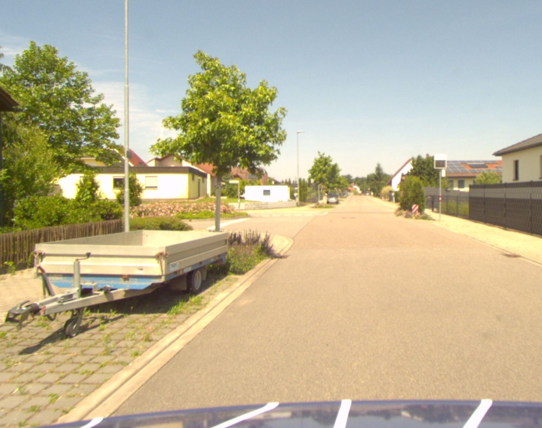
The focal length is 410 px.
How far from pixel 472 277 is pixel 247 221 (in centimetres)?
1673

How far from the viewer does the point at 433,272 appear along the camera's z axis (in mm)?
8288

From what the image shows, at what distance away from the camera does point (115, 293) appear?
555cm

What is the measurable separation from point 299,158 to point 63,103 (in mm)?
22230

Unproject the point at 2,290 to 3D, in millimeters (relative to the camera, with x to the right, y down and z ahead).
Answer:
(-4393, 1261, 8117)

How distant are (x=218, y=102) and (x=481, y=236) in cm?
1126

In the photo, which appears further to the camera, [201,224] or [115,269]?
[201,224]

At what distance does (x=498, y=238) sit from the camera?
45.6 ft

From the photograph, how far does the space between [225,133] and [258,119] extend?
128 centimetres

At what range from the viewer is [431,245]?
41.9 feet

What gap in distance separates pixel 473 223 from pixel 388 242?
904 cm

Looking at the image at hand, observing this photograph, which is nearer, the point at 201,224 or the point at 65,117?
the point at 201,224

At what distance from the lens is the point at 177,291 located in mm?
6294

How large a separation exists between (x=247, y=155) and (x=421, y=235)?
944cm

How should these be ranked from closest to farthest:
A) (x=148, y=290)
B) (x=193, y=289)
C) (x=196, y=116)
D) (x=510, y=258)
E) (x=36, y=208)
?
(x=148, y=290), (x=193, y=289), (x=196, y=116), (x=510, y=258), (x=36, y=208)

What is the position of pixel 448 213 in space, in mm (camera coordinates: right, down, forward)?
(11914, -12, 25759)

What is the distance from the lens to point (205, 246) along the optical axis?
7.96m

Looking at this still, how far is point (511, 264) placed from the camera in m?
9.26

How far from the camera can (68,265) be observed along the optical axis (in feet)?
18.4

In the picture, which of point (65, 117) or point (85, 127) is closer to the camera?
point (65, 117)

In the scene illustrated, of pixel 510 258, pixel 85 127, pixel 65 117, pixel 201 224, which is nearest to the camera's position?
pixel 510 258

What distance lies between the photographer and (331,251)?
11.7 meters

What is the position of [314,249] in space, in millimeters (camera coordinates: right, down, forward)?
(1423, 1040, 12422)
